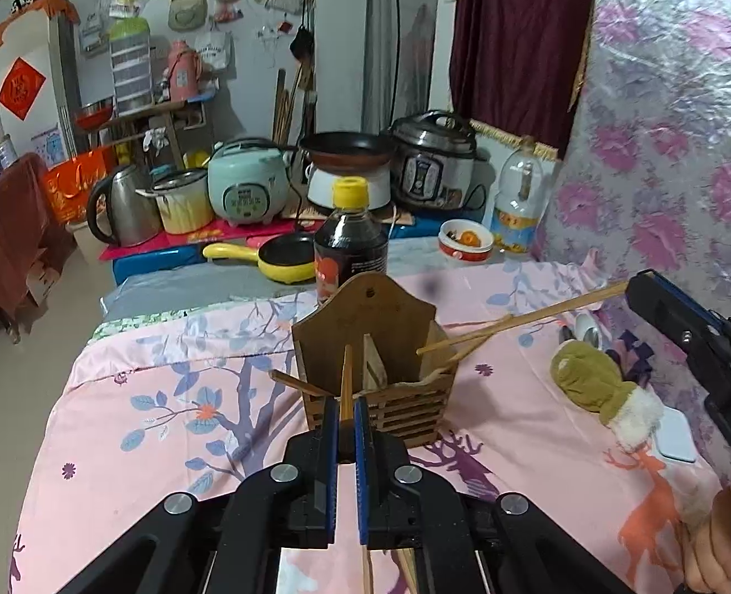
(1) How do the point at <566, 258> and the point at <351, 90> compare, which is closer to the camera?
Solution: The point at <566, 258>.
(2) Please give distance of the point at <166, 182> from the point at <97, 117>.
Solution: ~124.8 cm.
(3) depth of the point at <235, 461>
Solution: ~33.1 cm.
